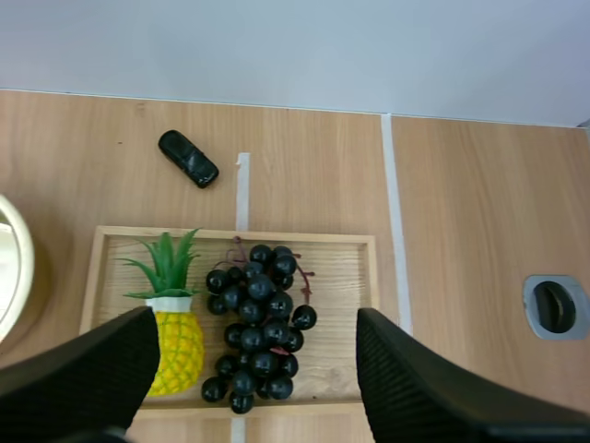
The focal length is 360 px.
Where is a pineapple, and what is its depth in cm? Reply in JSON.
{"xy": [179, 329], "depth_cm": 27.4}
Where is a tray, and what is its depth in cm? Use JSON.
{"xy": [343, 260], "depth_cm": 35.8}
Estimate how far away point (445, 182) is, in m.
0.41
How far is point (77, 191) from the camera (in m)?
0.35
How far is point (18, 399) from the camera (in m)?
0.06
